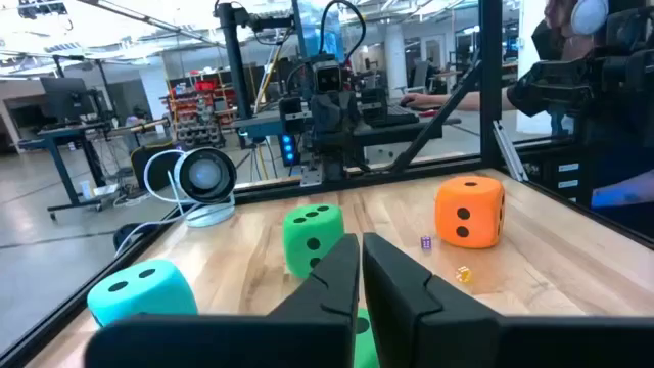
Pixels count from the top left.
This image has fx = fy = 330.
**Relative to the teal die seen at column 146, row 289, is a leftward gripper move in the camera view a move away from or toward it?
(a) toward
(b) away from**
(a) toward

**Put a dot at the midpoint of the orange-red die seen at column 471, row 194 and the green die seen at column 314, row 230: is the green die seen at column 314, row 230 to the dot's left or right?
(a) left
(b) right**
(a) left

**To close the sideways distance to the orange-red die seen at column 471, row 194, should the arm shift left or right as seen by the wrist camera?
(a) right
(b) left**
(a) right

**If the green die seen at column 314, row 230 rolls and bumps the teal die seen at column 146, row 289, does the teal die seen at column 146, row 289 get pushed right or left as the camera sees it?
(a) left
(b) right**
(a) left

